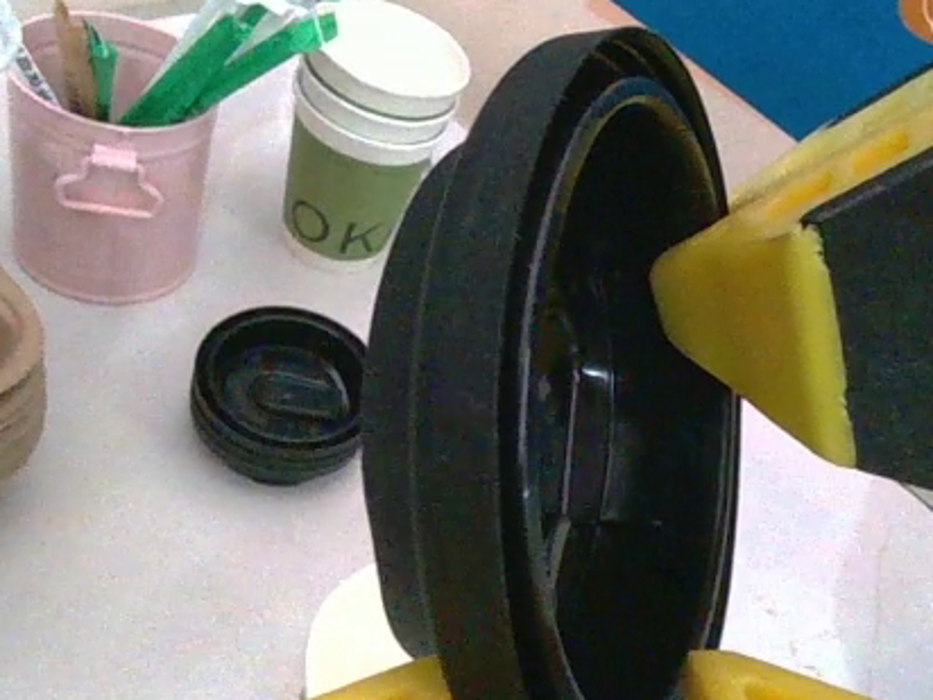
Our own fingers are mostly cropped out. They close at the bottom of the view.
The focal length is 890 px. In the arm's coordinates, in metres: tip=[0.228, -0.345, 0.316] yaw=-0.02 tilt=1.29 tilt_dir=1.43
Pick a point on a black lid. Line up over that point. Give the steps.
Black lid: at (519, 390)
Going straight down, the gripper lands at: (580, 697)
Error right in the image ≈ -0.019 m
Error up in the image ≈ 0.008 m
Image right, in the arm's axes = (cos(yaw), sin(yaw)) = (cos(-0.02), sin(-0.02)) = (1.000, -0.020)
Image up, in the arm's axes = (-sin(yaw), cos(yaw)) = (0.020, 1.000)
Move = error right × image right + error up × image up = -0.019 × (1.000, -0.020) + 0.008 × (0.020, 1.000) = (-0.019, 0.008) m
New position = tip + move = (0.228, -0.345) + (-0.019, 0.008) = (0.209, -0.337) m
Distance to move = √((-0.019)² + 0.008²) = 0.021 m
Already lined up (within 0.02 m)? 0.021 ≥ 0.02, so no
